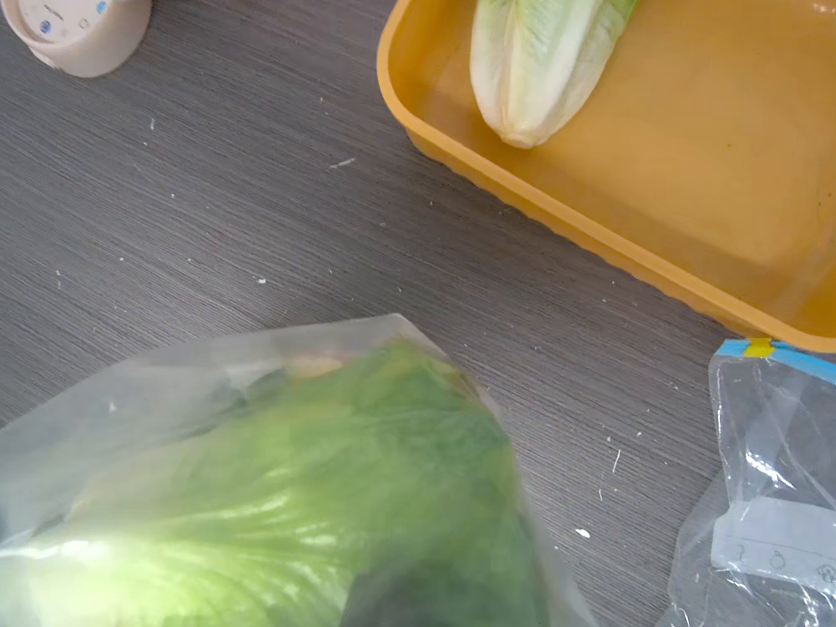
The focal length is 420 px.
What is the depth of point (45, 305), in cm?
40.1
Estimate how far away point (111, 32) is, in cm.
36.5
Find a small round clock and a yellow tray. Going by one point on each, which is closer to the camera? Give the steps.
Small round clock: pixel (81, 29), depth ≈ 36.6 cm
Yellow tray: pixel (781, 162), depth ≈ 29.3 cm
Comparison: 29.3 < 36.6
Closer to the camera: yellow tray
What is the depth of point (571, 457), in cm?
32.0
